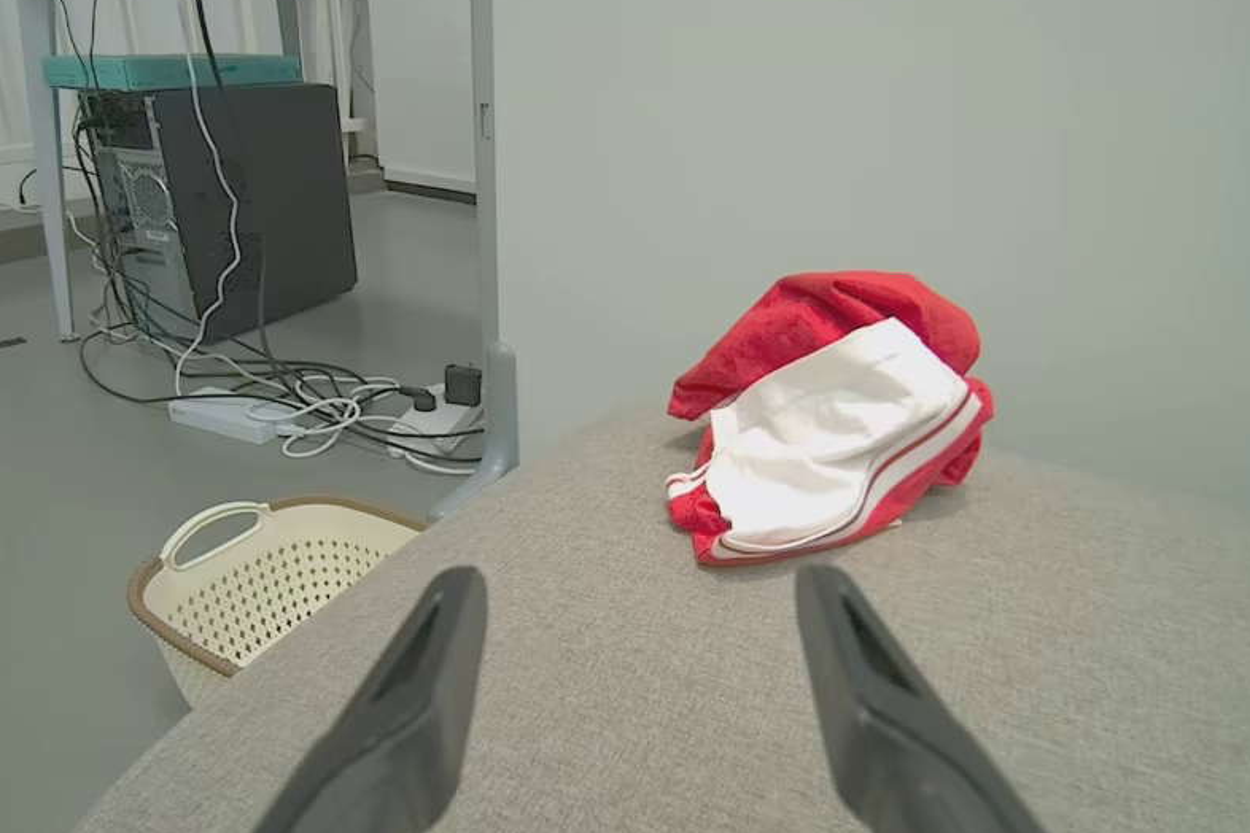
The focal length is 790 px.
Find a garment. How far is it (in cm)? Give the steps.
Location: (832, 391)
Edges: (708, 431), (975, 380)
Apparent size = sqrt((975 - 708)^2 + (431 - 380)^2) = 272 px
Real size: about 13.2 cm
Depth = focal length * real size / apparent size = 790 * 13.2 / 272 = 38.3 cm
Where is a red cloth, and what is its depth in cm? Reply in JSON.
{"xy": [819, 304], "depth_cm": 39.2}
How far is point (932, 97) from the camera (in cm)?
67.4
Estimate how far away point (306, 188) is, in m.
1.739
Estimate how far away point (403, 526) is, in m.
0.804
